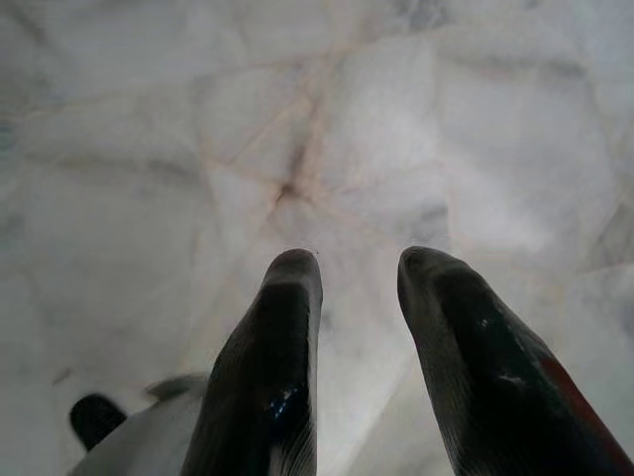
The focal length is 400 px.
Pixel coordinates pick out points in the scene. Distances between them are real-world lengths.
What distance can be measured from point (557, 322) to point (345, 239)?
383mm

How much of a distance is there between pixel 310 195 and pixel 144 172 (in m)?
0.300

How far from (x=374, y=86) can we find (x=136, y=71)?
1.604 feet

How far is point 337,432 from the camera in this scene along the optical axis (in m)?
0.643

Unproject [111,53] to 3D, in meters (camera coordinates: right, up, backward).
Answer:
(-0.438, 0.385, -0.843)

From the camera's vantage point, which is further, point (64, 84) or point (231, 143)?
point (64, 84)

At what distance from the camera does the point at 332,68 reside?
2.323 feet

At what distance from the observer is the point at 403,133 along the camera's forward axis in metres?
0.695

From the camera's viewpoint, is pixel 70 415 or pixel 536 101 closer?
pixel 70 415

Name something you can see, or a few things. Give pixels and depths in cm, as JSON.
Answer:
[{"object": "floor", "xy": [298, 119], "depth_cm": 69.4}]

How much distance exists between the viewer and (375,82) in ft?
2.314

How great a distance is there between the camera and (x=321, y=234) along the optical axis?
2.209ft

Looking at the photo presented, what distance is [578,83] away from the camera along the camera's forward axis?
2.640 feet

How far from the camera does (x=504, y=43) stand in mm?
777

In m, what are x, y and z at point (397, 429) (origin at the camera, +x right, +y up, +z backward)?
(0.131, -0.318, -0.645)

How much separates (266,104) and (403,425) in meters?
0.588

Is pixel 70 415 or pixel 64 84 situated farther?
pixel 64 84

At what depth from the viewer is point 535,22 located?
80.5cm
